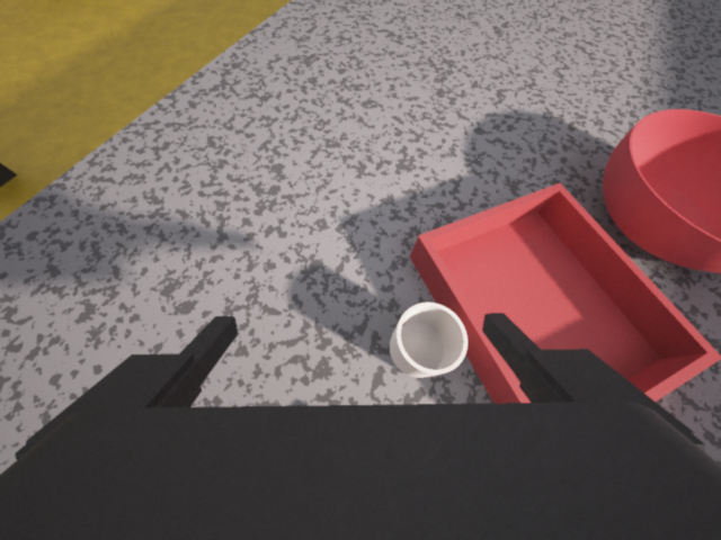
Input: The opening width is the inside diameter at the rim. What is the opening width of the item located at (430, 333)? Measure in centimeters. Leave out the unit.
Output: 3.3
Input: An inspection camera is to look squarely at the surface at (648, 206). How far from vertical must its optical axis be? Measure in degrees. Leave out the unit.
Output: 87
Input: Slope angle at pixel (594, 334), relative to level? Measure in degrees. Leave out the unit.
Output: 0
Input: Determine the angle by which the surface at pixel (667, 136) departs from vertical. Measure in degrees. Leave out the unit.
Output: 17
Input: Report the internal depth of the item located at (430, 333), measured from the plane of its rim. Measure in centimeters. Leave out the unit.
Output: 3.0
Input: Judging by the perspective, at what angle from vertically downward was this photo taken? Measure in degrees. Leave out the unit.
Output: 25
